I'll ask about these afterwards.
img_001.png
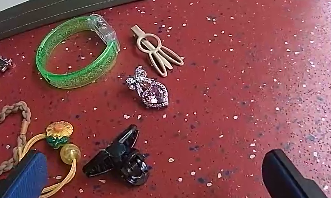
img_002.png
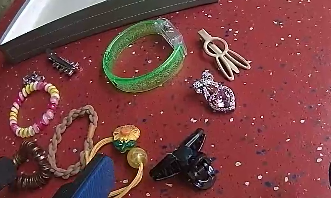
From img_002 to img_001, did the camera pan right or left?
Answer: Right
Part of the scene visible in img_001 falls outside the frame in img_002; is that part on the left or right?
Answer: Right
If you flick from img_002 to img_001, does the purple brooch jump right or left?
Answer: Left
